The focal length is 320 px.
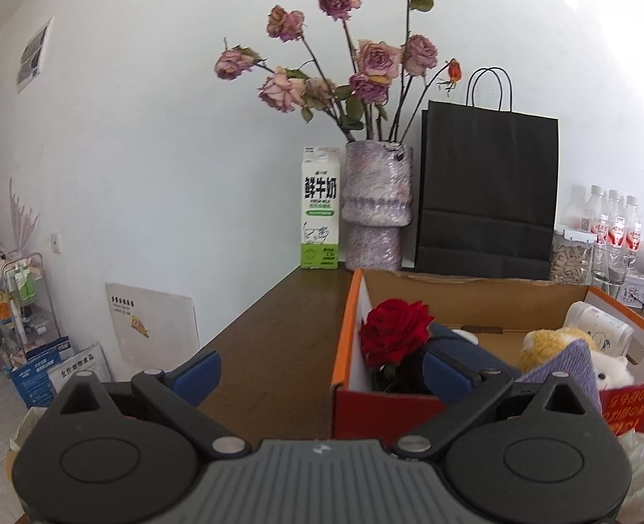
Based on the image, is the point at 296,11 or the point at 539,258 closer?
the point at 296,11

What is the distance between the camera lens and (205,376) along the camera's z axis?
120 mm

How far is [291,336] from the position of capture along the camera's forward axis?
35.2cm

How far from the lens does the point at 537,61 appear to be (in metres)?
0.473

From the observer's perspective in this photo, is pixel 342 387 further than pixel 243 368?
No

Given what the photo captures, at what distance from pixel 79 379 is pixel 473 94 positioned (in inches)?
28.09

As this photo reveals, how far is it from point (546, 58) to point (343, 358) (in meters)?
0.767

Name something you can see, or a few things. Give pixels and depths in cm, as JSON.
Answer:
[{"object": "rose", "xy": [395, 334], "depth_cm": 21.8}]

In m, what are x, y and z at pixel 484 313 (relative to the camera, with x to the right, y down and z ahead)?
(0.201, 0.063, 0.353)

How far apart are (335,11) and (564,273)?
0.601m

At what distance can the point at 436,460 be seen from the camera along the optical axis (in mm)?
55

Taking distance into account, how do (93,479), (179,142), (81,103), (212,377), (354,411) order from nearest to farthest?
(93,479) < (212,377) < (354,411) < (179,142) < (81,103)

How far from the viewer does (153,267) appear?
865mm

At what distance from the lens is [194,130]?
724 millimetres

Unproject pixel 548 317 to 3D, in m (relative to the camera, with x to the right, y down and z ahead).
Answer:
(0.300, 0.071, 0.338)

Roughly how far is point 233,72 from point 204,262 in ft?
1.634

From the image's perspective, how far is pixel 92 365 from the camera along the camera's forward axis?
1.014 meters

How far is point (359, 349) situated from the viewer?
0.733 ft
